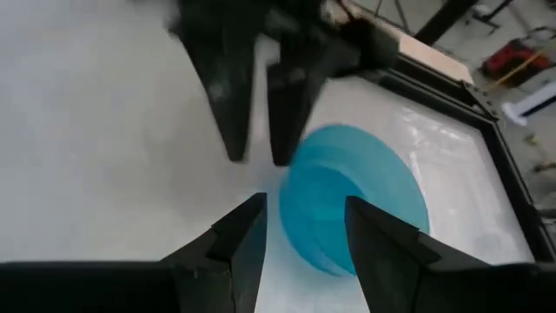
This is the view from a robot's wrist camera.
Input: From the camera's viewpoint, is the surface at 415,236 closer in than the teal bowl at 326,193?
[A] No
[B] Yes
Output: [B]
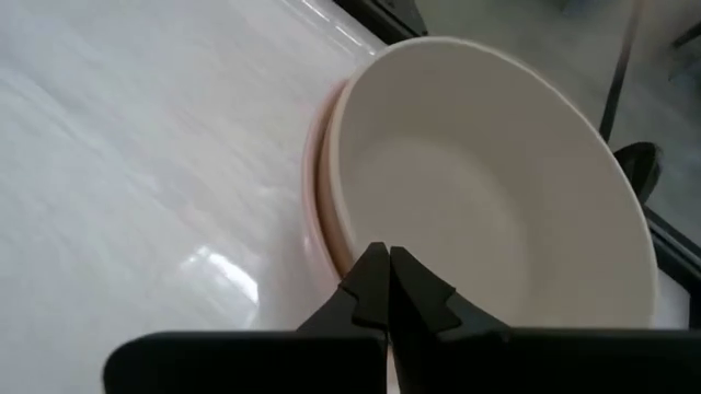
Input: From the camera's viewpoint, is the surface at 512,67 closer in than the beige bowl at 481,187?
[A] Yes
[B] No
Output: [A]
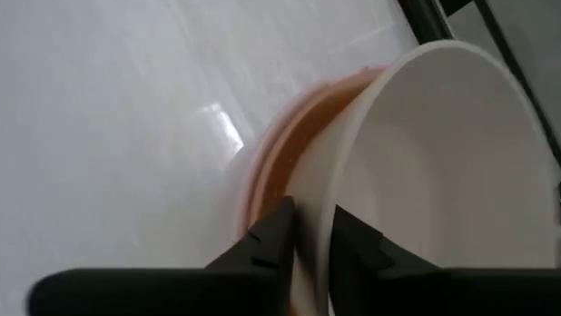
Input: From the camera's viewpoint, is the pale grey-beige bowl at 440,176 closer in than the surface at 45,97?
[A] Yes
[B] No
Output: [A]
